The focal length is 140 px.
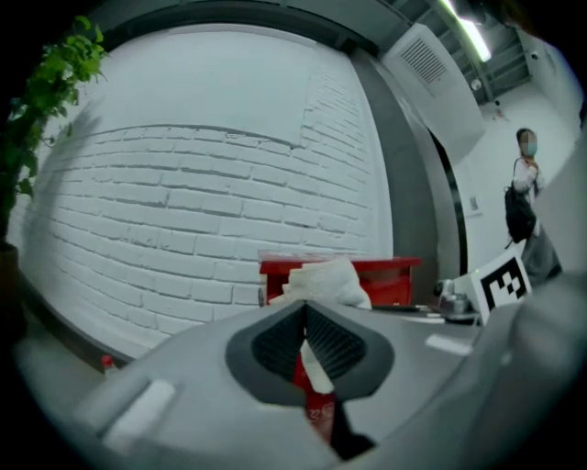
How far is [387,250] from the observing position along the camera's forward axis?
1.753 feet

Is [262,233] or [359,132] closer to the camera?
[262,233]

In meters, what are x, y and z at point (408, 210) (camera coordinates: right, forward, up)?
(0.459, 0.475, 0.092)

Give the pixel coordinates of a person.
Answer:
(526, 193)

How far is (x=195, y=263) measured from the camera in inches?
12.99

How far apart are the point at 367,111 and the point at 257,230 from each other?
1.02 m

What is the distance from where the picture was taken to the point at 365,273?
223 mm

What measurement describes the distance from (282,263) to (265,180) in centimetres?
34.5

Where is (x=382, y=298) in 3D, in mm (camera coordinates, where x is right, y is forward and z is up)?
(169, 231, -129)

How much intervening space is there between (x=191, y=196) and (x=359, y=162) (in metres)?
0.69

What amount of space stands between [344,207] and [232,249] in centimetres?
42.1

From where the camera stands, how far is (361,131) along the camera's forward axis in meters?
0.64

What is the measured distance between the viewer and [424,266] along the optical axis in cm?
38.8

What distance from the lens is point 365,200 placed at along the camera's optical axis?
56.0 centimetres

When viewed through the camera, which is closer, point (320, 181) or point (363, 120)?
point (320, 181)

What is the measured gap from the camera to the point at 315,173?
0.49 metres

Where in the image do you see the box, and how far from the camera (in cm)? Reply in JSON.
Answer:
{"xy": [393, 271], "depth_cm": 25.1}

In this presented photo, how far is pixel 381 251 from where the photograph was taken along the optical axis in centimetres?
54.1

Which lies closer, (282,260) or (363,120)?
(282,260)
